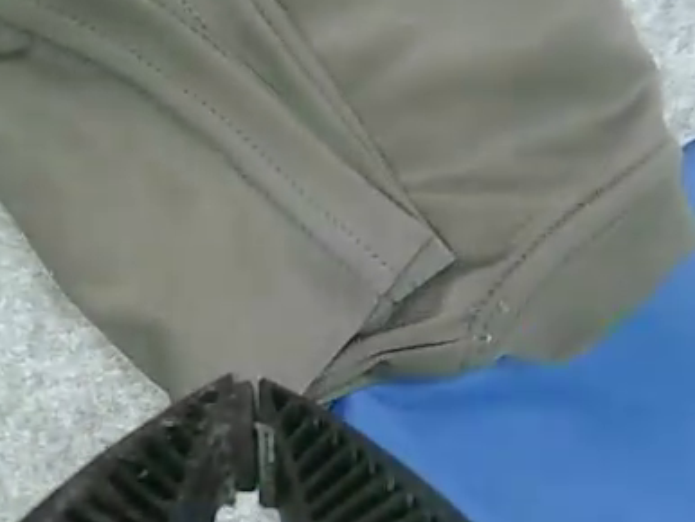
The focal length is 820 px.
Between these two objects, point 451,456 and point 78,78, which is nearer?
point 78,78

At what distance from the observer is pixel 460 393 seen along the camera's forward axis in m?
0.215

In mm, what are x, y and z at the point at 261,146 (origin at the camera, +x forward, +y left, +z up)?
(181, 19, 25)

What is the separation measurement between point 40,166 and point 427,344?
9.6 cm

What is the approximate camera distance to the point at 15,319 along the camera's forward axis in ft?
0.642

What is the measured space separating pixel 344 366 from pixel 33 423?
0.083m

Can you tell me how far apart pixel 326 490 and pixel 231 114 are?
9.9 centimetres

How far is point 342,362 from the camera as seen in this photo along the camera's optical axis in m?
0.194

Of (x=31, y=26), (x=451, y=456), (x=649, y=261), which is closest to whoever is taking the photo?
(x=31, y=26)

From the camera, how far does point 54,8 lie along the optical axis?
0.166m

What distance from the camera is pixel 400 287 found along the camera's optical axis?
0.617ft

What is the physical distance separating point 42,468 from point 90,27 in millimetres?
115

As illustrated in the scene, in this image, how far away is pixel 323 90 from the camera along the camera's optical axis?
0.595 ft

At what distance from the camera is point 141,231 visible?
0.600ft

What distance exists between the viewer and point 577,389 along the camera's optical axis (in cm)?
22.0

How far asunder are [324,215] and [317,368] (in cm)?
3.6

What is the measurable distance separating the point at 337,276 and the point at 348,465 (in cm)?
7.9

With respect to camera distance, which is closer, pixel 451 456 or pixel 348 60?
pixel 348 60

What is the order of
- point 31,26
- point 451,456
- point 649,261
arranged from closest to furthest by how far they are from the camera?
point 31,26, point 649,261, point 451,456

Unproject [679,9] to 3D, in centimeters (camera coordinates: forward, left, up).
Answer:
(20.7, -8.0, 6.1)

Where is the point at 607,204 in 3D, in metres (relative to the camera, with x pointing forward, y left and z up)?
(0.181, -0.056, 0.012)

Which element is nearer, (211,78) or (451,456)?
(211,78)

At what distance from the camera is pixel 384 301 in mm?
189
